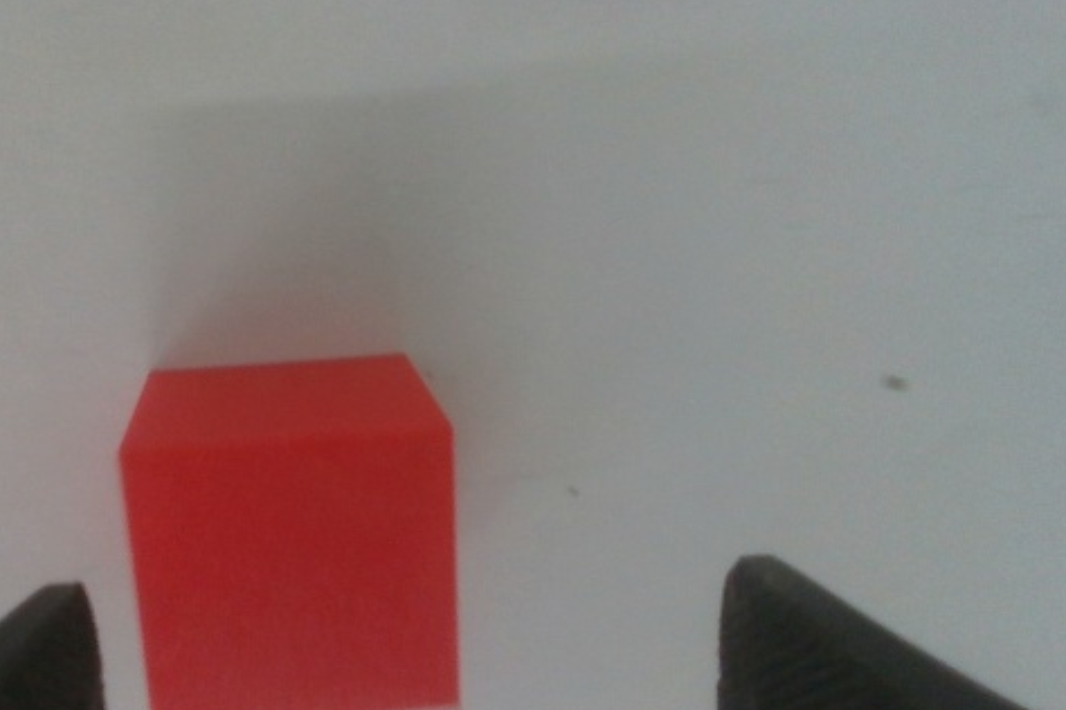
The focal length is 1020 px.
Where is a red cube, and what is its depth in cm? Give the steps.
Location: (288, 454)
Endpoints: (133, 557), (453, 521)
Span in the image = √((453 − 133)² + (557 − 521)²) = 322 px
Actual span ≈ 4.7 cm
Depth = focal length × actual span ÷ span in the image = 1020 × 4.7 ÷ 322 = 14.9 cm
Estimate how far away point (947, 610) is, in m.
0.226
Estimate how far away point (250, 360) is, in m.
0.190
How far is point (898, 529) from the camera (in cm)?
21.9
